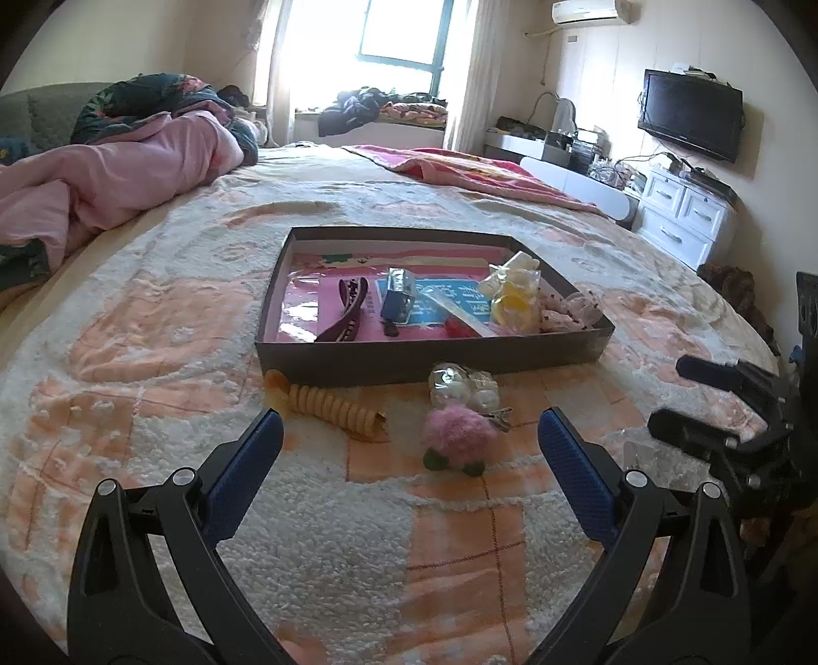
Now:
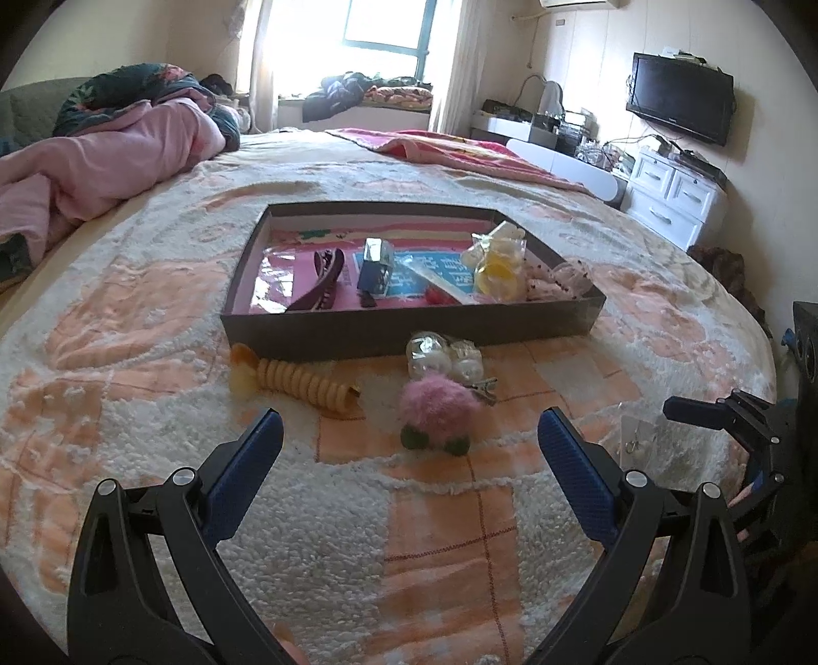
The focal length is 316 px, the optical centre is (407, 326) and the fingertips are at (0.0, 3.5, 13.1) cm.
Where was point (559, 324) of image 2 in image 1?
[569, 354]
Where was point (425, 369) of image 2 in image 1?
[446, 398]
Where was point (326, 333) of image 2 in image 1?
[353, 361]
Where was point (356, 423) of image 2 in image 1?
[382, 446]
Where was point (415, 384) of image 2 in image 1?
[438, 413]
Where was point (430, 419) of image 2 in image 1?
[451, 445]
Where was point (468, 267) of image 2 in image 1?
[485, 296]
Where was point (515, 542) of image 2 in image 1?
[523, 555]
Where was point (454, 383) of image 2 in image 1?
[473, 412]
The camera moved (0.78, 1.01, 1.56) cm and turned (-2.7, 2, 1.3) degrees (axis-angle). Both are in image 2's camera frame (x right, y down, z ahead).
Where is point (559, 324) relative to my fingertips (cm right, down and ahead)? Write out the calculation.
In image 1: (569, 354)
Lens distortion: too large to triangulate
Depth by eye: about 23.5 cm
Right of the camera: about 12.3 cm
Down from the camera: about -0.1 cm
Offset = (right, down, depth) - fingertips = (12.3, -0.1, 23.5) - (0.0, 3.5, 13.1) = (12.3, -3.6, 10.4) cm
Would closing now pinch that exact spot? no
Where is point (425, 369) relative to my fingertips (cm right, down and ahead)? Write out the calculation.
In image 1: (446, 398)
Lens distortion: too large to triangulate
Depth by eye: about 16.4 cm
Right of the camera = (x - centre x) * depth / focal length = (425 - 407) * 16.4 / 316 = 0.9 cm
Down from the camera = (y - centre y) * depth / focal length = (369 - 326) * 16.4 / 316 = 2.2 cm
Offset = (right, down, depth) - fingertips = (0.9, 2.2, 16.4) - (0.0, 3.5, 13.1) = (0.9, -1.3, 3.3) cm
Would closing now pinch that exact spot? no
